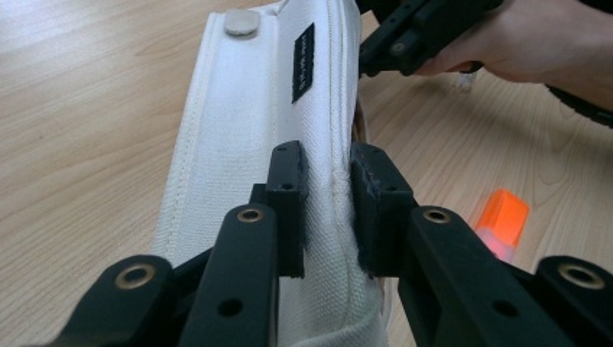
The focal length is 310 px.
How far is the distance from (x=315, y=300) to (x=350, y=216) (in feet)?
0.090

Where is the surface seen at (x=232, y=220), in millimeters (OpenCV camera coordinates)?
(-18, 11, 75)

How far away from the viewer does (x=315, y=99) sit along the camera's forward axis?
0.432 ft

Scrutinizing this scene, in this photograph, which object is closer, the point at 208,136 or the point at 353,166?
the point at 353,166

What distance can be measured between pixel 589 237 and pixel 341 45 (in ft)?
0.743

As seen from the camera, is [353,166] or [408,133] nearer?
[353,166]

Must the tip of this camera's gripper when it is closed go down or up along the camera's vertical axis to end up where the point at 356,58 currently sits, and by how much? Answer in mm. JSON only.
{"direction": "up", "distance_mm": 59}

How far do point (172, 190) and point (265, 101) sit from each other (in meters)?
0.077

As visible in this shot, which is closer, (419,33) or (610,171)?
(419,33)

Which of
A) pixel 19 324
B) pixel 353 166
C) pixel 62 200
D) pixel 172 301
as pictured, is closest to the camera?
pixel 172 301

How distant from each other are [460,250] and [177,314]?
5.8cm

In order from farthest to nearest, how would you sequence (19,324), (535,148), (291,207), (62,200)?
(535,148) → (62,200) → (19,324) → (291,207)

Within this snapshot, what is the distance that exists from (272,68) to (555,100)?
28.4cm

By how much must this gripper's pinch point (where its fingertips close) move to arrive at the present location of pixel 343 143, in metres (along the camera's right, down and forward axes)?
(0.004, -0.013, 0.005)

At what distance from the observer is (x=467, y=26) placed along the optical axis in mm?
171

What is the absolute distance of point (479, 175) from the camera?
23.3 cm

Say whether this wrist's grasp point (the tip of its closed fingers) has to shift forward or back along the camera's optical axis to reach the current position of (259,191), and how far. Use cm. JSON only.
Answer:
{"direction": "back", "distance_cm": 1.8}

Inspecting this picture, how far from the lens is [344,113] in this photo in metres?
0.126

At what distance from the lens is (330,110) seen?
0.126 m

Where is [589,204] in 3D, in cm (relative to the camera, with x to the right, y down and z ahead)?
(21.8, 2.4, 24.0)

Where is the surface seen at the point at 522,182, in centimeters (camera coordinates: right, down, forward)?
(16.5, 0.7, 23.8)

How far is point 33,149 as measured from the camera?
0.573ft

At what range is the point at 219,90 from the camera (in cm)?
20.7

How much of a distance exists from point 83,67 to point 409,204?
0.768ft

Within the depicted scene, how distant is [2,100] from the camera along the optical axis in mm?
187

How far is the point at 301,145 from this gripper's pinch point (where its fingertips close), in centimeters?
2.1

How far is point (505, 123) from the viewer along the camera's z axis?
27.1cm
